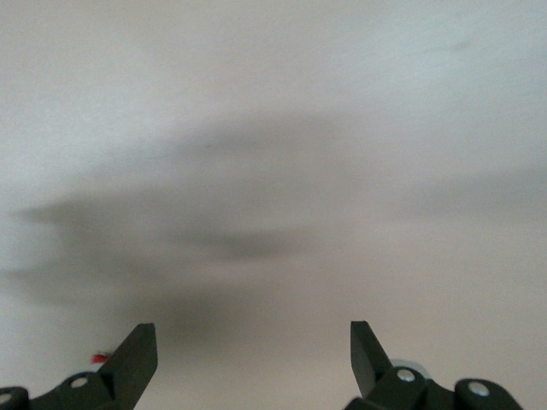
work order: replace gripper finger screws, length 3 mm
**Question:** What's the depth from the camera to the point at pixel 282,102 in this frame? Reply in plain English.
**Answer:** Maybe 293 mm.

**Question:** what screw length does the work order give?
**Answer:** 3 mm

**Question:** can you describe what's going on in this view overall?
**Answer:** it's mostly a plain, pale surface with soft grey shadows spread across it. two black gripper fingers with round metal fasteners poke in from the bottom edge. nothing is being held between them.

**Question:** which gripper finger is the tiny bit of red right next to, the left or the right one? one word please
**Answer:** left

